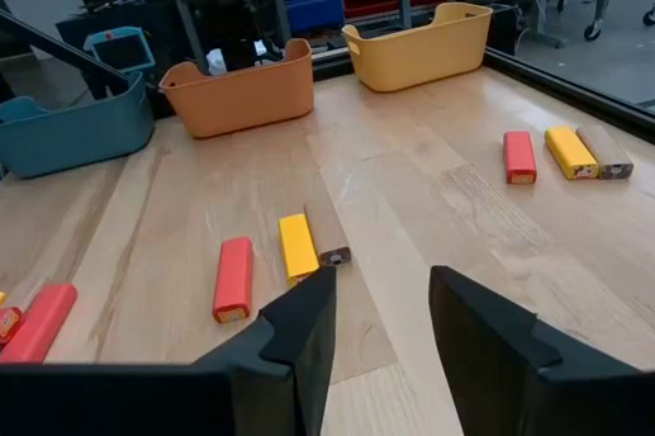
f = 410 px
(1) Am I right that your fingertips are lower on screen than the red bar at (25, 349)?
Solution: no
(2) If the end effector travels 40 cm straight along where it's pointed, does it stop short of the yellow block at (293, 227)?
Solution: no
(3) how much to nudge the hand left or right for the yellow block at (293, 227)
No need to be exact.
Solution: left 6 cm
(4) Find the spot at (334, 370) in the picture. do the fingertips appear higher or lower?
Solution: higher
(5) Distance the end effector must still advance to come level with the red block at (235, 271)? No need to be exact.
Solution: about 17 cm
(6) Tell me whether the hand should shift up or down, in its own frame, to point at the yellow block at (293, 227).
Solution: down
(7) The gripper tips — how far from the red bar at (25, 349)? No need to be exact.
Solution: about 29 cm
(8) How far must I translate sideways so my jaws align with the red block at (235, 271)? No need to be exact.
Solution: left 9 cm
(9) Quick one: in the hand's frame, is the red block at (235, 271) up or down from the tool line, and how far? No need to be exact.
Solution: down 9 cm
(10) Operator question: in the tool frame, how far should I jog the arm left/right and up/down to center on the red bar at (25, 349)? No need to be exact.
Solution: left 23 cm and down 13 cm
